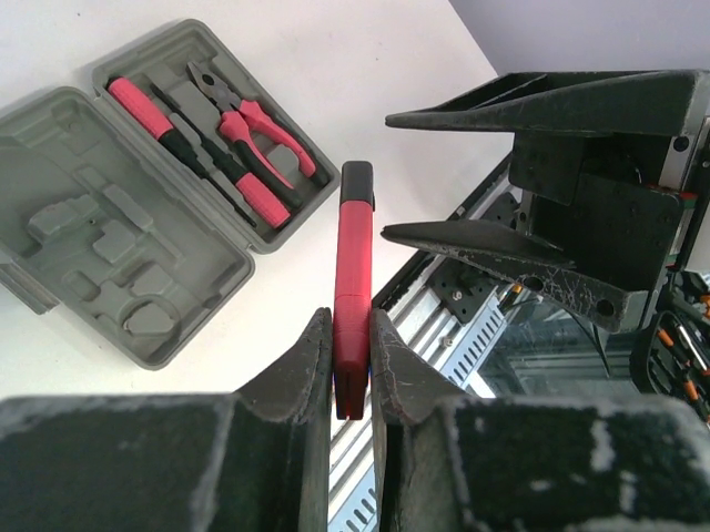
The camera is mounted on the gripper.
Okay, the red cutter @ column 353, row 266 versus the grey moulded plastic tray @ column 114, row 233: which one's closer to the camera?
red cutter

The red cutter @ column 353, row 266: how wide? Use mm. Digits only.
13

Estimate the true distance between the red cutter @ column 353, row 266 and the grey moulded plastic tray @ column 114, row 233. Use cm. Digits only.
24.7

